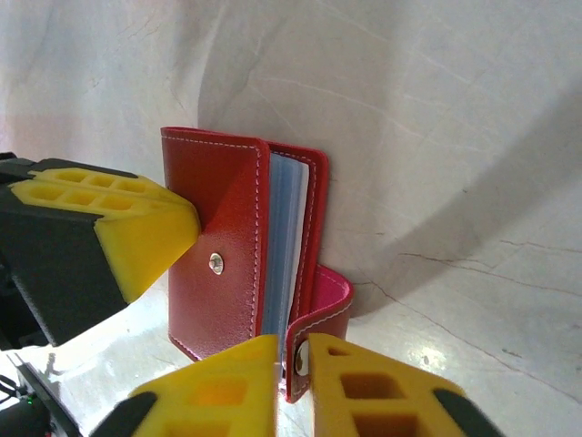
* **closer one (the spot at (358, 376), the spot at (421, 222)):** The spot at (358, 376)
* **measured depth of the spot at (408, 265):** 0.11 meters
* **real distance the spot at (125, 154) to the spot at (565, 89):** 0.21 meters
